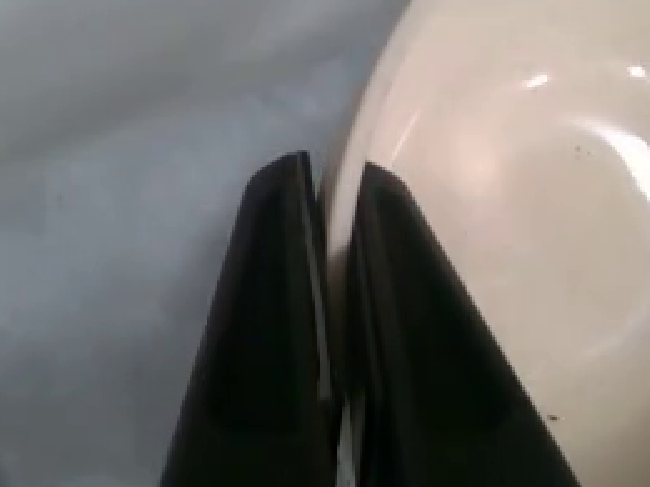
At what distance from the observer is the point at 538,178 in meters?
0.169

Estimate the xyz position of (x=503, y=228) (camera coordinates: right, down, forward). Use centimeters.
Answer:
(3.5, -0.3, 16.7)

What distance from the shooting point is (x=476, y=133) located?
0.526 ft

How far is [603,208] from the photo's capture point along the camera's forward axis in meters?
0.174

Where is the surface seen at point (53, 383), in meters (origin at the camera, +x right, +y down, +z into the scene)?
(-0.250, 0.128, 0.734)

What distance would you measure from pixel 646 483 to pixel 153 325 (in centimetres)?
60.4

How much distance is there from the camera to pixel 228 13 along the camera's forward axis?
0.396 metres

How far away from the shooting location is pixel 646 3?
15.5 cm

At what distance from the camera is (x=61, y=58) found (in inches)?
14.38

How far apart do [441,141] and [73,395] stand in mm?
652

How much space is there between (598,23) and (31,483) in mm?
718

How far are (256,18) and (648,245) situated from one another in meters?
0.295

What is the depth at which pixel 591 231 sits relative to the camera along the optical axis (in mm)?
173

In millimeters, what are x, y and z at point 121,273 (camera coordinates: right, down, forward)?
(-185, 27, 727)

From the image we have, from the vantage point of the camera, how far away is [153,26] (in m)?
0.371

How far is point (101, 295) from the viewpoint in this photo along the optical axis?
72.8 centimetres

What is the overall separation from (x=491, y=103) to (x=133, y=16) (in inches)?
9.17
